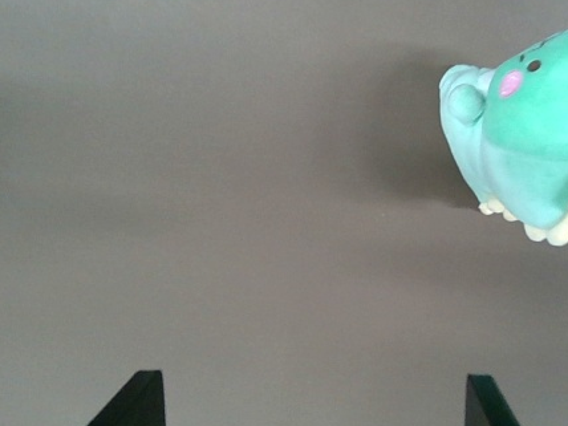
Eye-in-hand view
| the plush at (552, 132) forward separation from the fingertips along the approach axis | 135 mm |
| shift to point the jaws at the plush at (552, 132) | 125 mm to the right, then 83 mm up |
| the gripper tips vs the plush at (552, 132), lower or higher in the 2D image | lower |
